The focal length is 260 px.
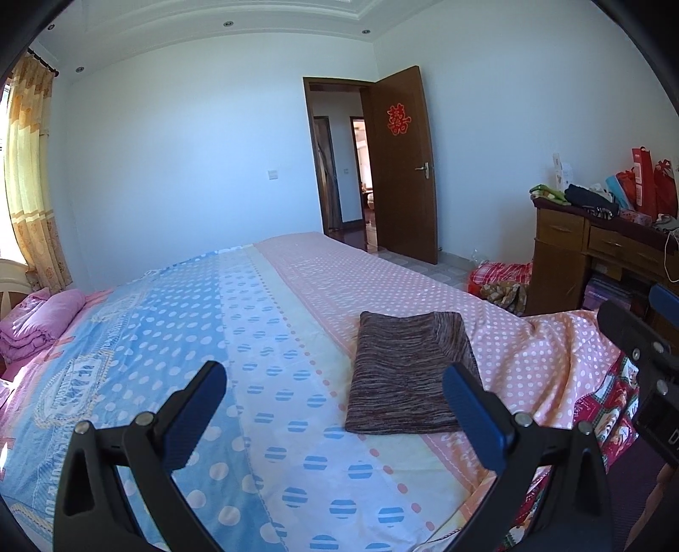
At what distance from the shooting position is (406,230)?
2684 mm

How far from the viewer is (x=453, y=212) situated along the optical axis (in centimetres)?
213.9

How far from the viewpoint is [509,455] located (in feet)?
0.174

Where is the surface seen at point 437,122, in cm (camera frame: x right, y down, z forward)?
(97.3, -154.7, 189.0)

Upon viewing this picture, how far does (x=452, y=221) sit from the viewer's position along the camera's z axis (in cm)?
218.4

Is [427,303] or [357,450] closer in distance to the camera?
[357,450]

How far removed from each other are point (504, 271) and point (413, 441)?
1.717 metres

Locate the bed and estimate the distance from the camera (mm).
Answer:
(178,339), 598 mm

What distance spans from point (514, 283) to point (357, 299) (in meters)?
1.231

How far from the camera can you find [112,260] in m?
1.807

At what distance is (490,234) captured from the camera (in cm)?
183.5

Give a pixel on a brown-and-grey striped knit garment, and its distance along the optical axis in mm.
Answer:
(407,373), 377 mm

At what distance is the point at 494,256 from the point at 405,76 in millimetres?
1935

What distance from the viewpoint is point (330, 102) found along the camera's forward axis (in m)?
3.641

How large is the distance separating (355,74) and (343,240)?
8.367 feet

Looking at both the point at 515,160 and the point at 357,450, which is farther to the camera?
the point at 515,160

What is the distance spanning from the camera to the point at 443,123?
1.838 metres

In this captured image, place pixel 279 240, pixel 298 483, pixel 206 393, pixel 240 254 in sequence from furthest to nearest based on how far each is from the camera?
pixel 279 240
pixel 240 254
pixel 298 483
pixel 206 393

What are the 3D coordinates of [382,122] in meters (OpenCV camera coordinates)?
(0.551, -1.839, 2.387)
